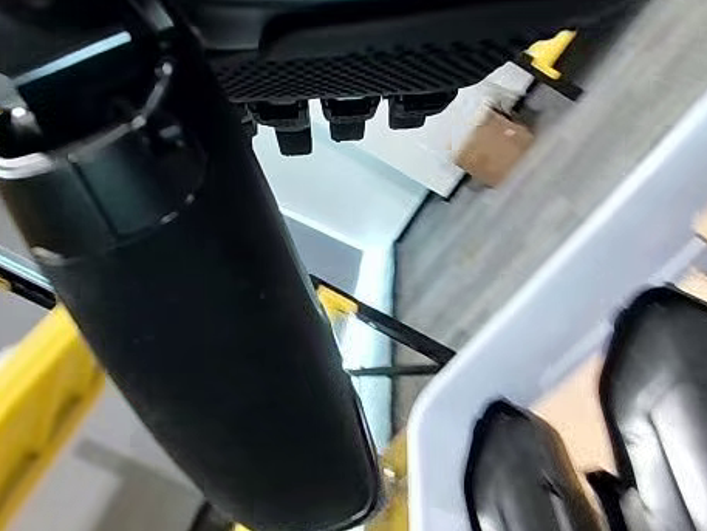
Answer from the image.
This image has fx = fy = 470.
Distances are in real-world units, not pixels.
1. Measure the straight-line distance from the point at column 520, row 10 to the point at column 339, row 505. No need to be exact.
That's roughly 8 centimeters.
2. Depth to the point at column 339, row 505, please. No need to be exact.
Its depth is about 8 centimeters.
3. How far from the camera would you say the point at column 285, row 68 is? No need to be exact.
Around 6 centimeters.
4. What's the depth to the point at column 33, row 50? No need to be exact.
5 centimeters or so.
5. What's the depth of the point at column 339, row 514 in this frame? No need to be exact.
Its depth is about 9 centimeters.
